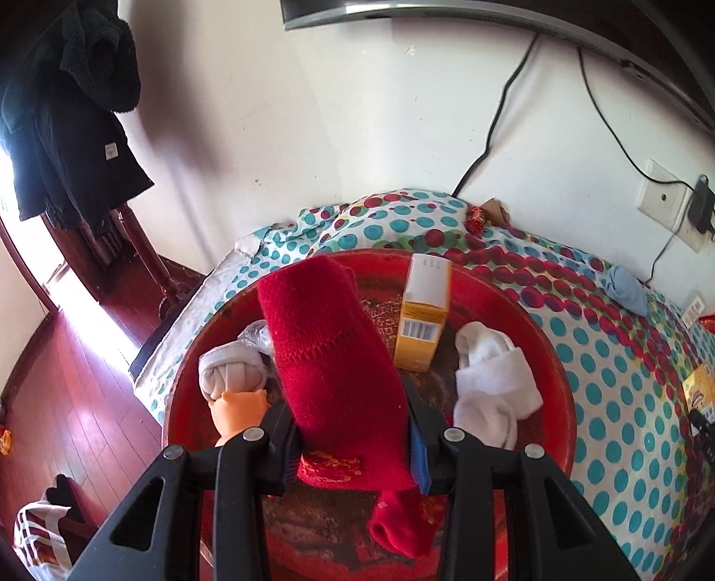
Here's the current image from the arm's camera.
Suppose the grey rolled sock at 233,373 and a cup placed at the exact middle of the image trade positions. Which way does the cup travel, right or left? left
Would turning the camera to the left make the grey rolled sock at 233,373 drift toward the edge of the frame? no
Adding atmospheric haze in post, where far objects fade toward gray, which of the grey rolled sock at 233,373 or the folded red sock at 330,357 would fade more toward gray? the grey rolled sock
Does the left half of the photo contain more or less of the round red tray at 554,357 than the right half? less
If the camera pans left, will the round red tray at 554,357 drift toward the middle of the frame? no
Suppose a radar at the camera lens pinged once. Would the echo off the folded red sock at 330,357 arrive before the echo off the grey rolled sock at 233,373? yes
